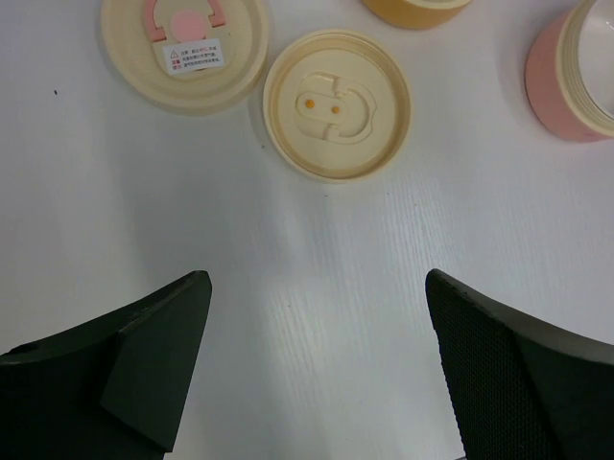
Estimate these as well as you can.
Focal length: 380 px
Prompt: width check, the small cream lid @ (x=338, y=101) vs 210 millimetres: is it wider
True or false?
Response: False.

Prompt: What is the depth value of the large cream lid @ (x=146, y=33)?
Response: About 260 millimetres.

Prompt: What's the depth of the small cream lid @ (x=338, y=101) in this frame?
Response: About 293 millimetres.

